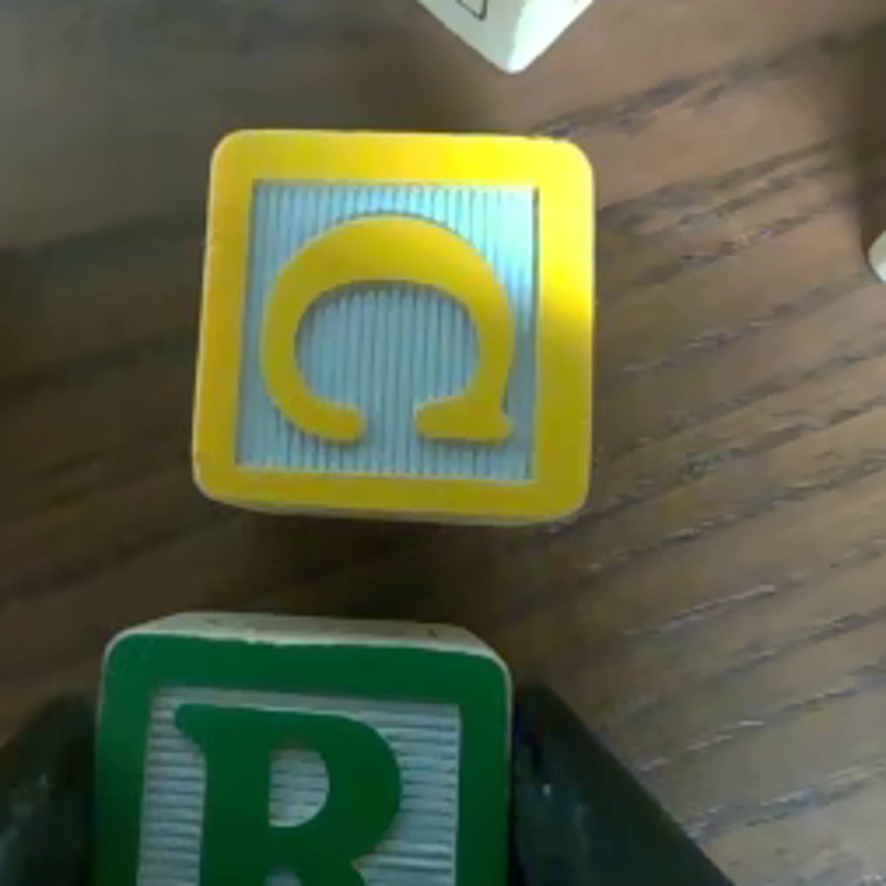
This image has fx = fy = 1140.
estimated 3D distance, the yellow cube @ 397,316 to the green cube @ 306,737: 3 centimetres
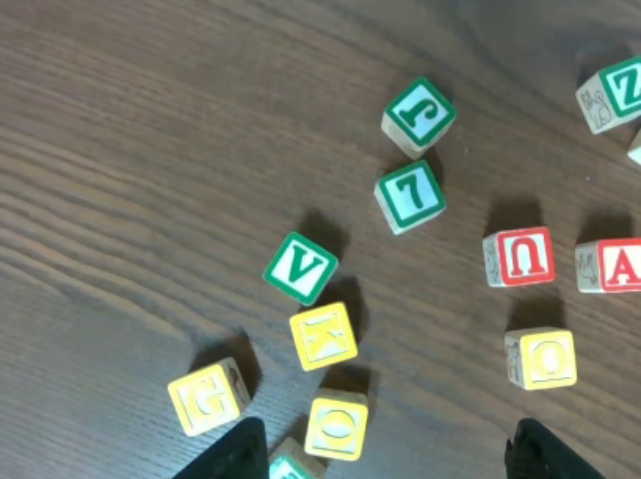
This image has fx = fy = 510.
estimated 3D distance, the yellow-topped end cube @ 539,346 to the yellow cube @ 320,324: 12 centimetres
